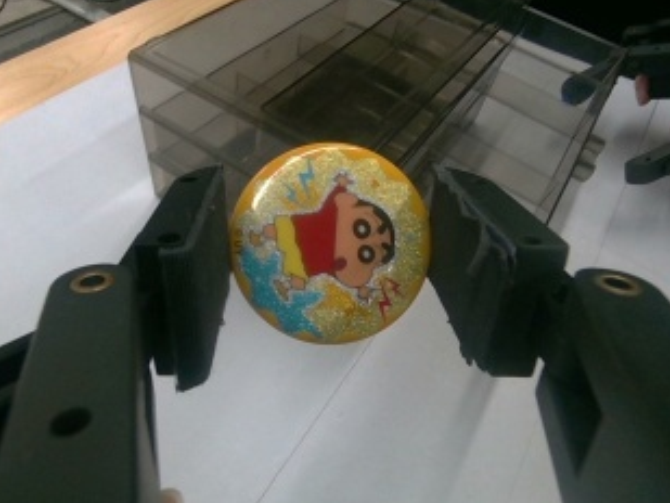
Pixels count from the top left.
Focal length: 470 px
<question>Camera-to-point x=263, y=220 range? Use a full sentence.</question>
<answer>The distance between the camera and point x=263, y=220 comes out to 4.0 inches.</answer>
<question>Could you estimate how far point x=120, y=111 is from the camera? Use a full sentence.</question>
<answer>The distance from the camera to point x=120, y=111 is 13.8 inches.</answer>
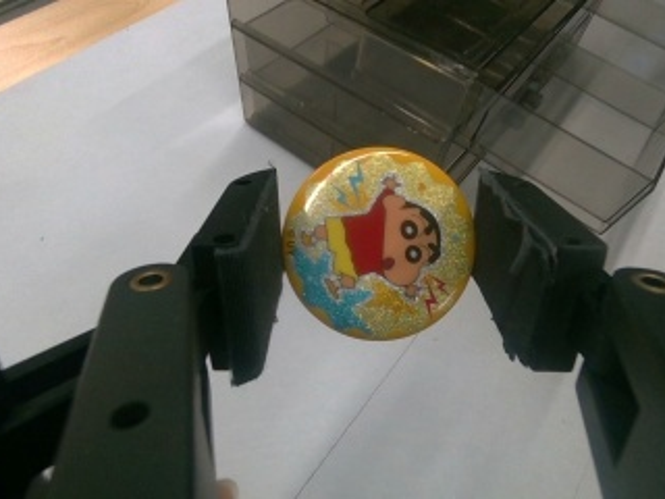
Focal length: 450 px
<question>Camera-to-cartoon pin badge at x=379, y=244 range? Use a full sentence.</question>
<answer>The distance between the camera and the cartoon pin badge at x=379, y=244 comes out to 3.8 inches.</answer>
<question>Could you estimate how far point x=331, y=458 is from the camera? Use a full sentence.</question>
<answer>The distance from the camera to point x=331, y=458 is 7.5 inches.</answer>
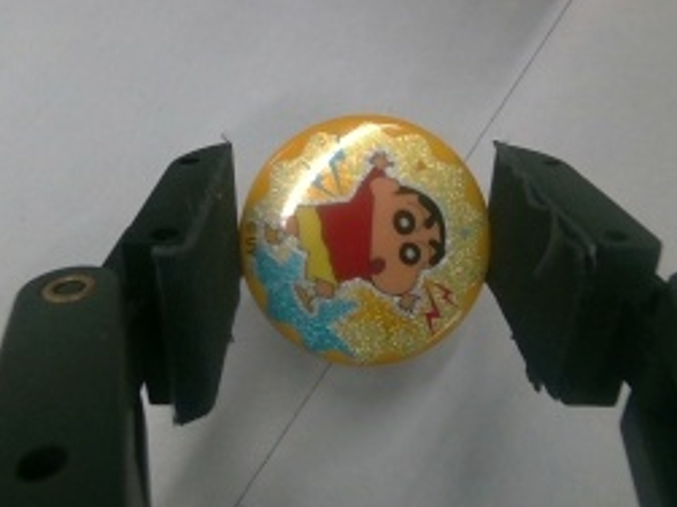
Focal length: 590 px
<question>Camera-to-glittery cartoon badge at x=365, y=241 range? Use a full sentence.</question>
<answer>The distance between the camera and the glittery cartoon badge at x=365, y=241 comes out to 3.6 inches.</answer>
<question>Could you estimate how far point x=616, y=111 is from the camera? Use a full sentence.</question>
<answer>The distance from the camera to point x=616, y=111 is 5.6 inches.</answer>
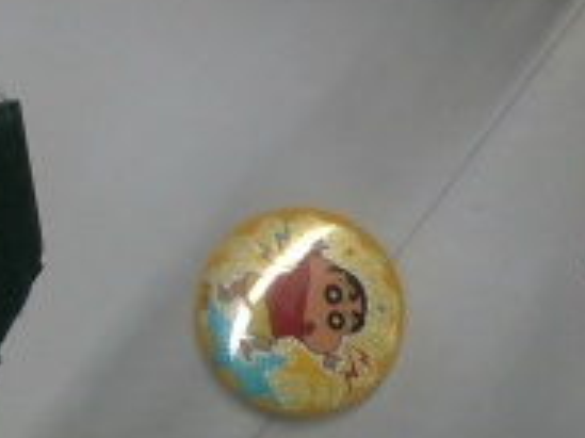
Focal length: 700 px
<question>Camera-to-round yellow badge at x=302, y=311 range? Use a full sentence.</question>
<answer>The distance between the camera and the round yellow badge at x=302, y=311 comes out to 5.7 inches.</answer>
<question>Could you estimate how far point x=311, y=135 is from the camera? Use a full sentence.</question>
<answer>The distance from the camera to point x=311, y=135 is 6.4 inches.</answer>
